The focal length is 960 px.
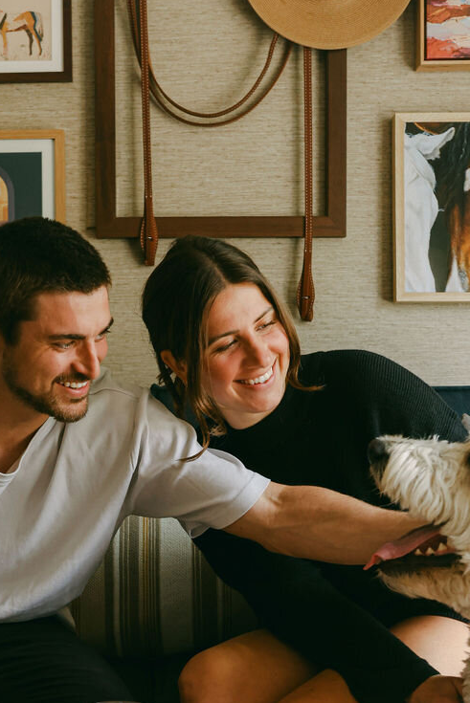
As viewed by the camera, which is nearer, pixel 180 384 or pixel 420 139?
pixel 180 384

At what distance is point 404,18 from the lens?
8.88 ft

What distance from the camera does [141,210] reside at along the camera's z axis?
2636mm

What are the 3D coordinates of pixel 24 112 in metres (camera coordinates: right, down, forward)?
(-0.56, -0.63, 2.66)

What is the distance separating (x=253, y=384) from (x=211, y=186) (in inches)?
39.1

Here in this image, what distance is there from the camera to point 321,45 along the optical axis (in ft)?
8.64

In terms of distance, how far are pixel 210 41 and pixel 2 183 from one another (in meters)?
0.66

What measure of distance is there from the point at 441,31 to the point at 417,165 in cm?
34

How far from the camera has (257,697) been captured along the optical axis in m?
1.64

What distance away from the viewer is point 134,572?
2117mm

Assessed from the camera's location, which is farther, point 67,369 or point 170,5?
point 170,5

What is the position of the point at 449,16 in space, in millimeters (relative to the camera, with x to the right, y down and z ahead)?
(547, -846, 2683)

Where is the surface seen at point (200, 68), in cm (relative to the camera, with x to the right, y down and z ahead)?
(-9, -73, 267)

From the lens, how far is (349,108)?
8.79 feet

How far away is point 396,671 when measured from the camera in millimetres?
1476

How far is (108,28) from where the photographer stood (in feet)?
8.71

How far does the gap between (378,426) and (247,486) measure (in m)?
0.31

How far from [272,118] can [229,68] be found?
6.7 inches

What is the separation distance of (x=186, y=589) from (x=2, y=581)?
51cm

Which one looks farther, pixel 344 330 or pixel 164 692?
pixel 344 330

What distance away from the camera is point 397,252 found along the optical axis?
263cm
